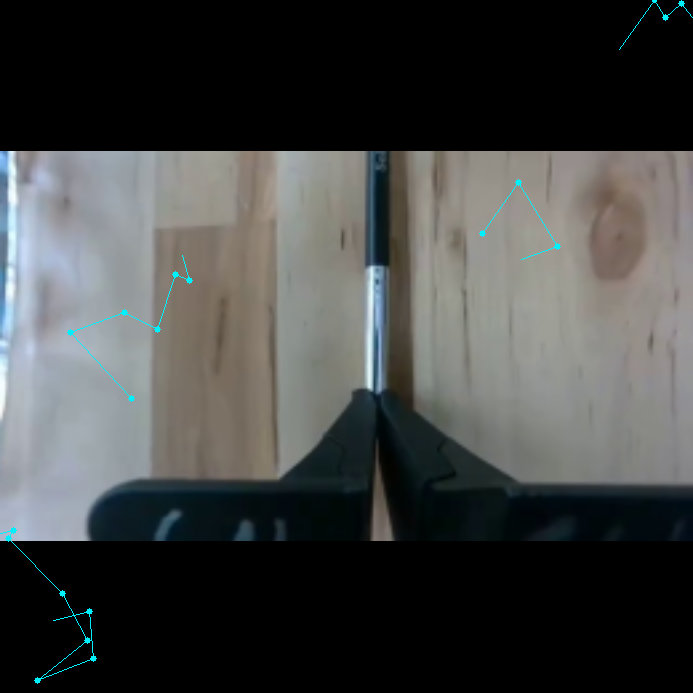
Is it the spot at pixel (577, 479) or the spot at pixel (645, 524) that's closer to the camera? The spot at pixel (645, 524).
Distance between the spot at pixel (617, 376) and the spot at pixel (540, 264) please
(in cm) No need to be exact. 4 cm.
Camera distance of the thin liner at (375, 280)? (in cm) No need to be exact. 11 cm.
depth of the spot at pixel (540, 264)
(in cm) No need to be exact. 11 cm.
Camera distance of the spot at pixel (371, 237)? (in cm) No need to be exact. 11 cm.
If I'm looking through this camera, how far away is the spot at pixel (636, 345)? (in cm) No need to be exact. 11 cm.
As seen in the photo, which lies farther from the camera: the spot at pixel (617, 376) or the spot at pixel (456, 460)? The spot at pixel (617, 376).
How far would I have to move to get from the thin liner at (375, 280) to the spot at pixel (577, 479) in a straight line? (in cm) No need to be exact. 9 cm.
